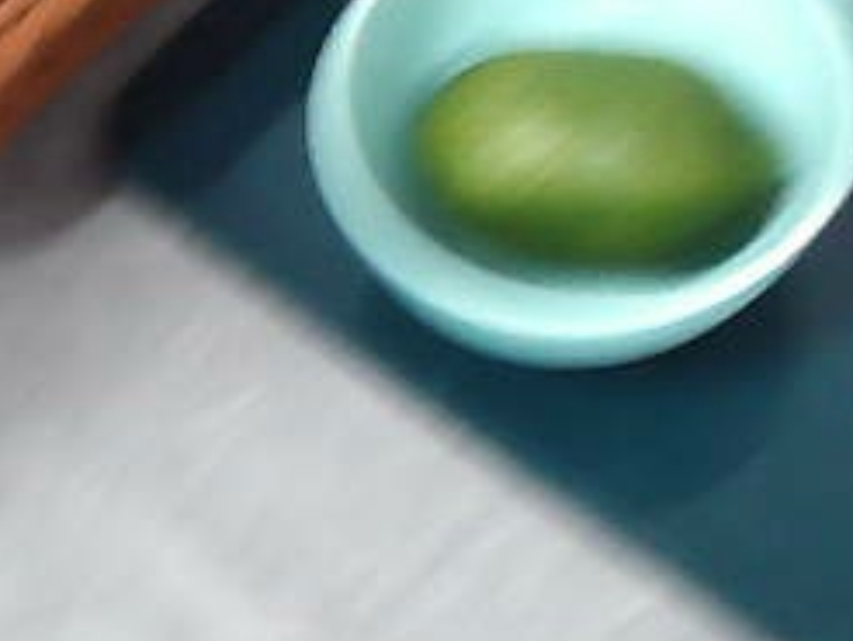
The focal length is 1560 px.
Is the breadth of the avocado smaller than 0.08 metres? yep
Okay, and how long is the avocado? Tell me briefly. That's around 0.085 metres.
